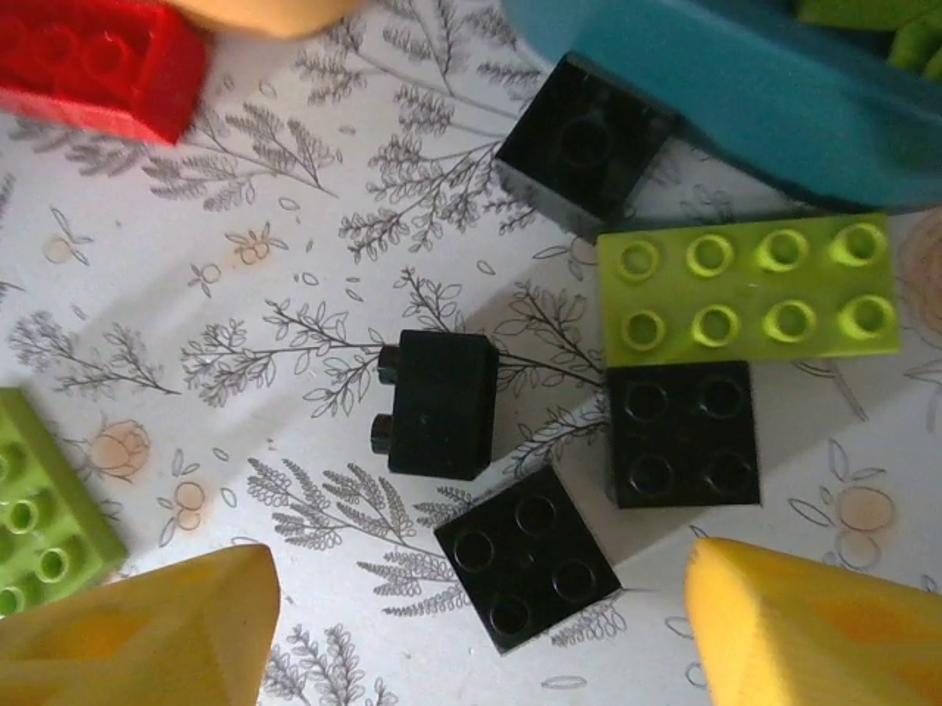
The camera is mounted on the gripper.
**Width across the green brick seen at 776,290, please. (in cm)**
Roughly 3.1 cm.

